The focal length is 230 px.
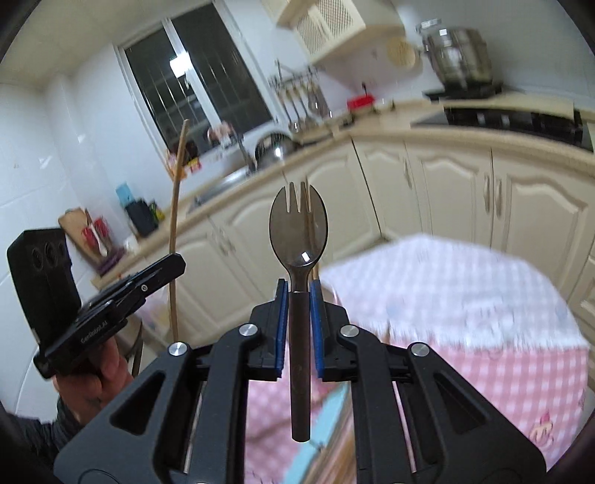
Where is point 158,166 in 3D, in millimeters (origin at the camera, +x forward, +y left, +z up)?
(1376, 1005, 449)

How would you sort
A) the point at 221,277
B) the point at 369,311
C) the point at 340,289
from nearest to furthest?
the point at 369,311 → the point at 340,289 → the point at 221,277

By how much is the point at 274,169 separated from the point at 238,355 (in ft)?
3.650

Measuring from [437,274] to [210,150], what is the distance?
1662 mm

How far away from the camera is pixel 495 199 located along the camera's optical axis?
21.13 inches

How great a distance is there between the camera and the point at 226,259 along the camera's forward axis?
1183 millimetres

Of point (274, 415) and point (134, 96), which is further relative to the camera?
point (134, 96)

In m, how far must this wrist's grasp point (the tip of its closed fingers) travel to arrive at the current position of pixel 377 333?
0.221

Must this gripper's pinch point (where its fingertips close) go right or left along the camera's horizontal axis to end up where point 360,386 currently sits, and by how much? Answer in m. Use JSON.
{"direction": "right", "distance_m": 0.017}

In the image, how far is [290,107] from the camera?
1.566m

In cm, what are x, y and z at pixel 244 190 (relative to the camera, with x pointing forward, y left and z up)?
(110.0, 27.3, 18.9)

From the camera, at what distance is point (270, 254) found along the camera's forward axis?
4.133 ft

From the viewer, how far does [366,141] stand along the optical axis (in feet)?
3.568

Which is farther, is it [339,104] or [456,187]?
[339,104]

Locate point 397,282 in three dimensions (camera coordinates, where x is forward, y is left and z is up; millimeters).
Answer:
(349, -161, -88)

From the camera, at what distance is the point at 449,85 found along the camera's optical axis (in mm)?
646

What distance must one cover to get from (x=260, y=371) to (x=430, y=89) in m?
1.552

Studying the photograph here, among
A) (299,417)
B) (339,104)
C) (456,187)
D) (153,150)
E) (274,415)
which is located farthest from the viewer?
(339,104)

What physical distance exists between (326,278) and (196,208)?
0.994 meters

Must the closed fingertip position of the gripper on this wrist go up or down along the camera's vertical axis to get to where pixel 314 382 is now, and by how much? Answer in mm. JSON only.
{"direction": "down", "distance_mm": 174}

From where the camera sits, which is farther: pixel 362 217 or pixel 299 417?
pixel 362 217

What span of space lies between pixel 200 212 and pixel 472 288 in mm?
1103

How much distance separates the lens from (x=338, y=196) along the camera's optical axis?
128.7 centimetres

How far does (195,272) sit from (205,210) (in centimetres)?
35.2

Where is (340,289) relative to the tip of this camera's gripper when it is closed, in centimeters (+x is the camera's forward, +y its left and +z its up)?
(26.7, -7.1, -7.1)

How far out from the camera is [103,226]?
1.069 metres

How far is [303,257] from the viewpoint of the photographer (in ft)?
0.411
